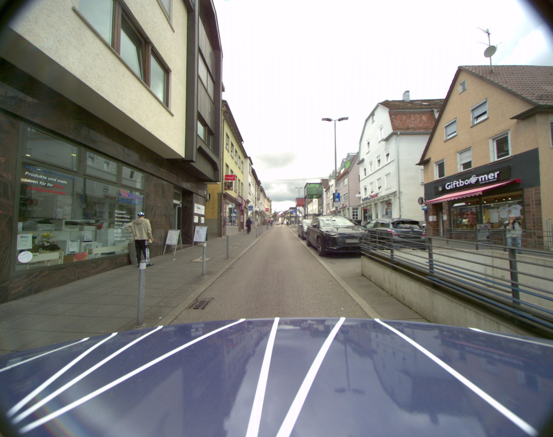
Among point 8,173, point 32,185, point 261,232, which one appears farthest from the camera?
point 261,232

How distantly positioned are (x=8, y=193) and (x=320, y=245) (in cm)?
769

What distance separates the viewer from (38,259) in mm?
4480

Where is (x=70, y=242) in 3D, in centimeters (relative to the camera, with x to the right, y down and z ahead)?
(-583, 61, 545)

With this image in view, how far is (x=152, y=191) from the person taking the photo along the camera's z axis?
23.6ft

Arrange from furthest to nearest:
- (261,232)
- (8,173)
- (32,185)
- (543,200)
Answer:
(261,232) → (543,200) → (32,185) → (8,173)

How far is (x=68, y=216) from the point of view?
20.0 feet

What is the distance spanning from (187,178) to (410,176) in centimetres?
2133

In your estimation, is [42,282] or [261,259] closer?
[42,282]

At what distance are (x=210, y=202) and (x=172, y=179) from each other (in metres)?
6.99

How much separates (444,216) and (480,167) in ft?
12.8

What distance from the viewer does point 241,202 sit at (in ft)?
72.6

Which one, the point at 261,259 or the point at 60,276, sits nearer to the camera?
the point at 60,276

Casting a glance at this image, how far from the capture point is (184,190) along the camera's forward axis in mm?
9458

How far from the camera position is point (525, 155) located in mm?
9667

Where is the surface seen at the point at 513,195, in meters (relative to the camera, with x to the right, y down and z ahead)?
(13.78, -1.45, 11.36)

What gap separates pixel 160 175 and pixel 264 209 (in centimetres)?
5295

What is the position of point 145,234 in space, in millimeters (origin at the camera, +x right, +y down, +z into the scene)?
(-4008, 432, 5894)

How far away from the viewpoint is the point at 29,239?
4553 mm

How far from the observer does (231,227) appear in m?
19.1

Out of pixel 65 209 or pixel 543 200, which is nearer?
pixel 65 209

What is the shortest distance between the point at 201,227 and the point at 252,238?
5750mm

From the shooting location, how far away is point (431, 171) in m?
15.8
